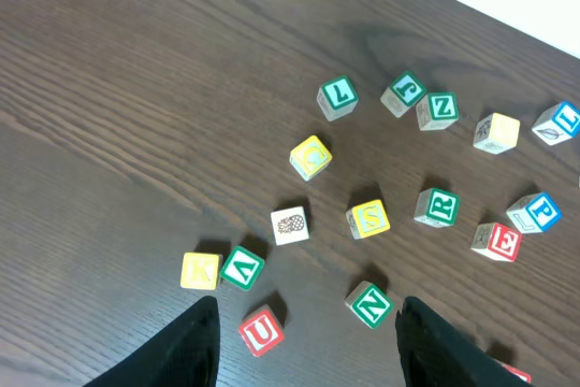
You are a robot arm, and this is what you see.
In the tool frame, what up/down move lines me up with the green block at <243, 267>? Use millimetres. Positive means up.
-122
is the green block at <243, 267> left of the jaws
Yes.
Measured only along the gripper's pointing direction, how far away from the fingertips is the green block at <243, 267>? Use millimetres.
178
